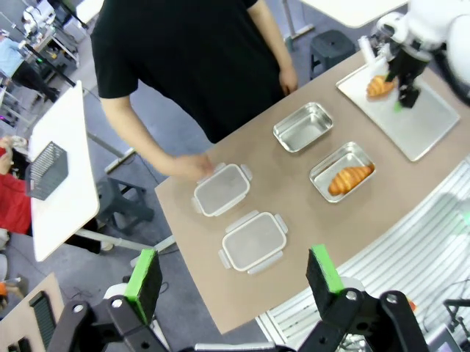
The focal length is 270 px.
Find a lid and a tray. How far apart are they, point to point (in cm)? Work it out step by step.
Lid: pixel (258, 238), depth ≈ 81.0 cm
Tray: pixel (304, 126), depth ≈ 89.6 cm
Difference across the image ≈ 40.5 cm
Depth difference = 89.6 - 81.0 = 8.6 cm
Total distance = √(difference across the image² + depth difference²) = √(40.5² + 8.6²) = 41.4 cm
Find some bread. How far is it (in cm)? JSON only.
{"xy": [348, 177], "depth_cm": 73.5}
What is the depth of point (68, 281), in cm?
213.2
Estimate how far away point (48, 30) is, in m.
3.060
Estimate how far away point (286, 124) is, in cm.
88.6
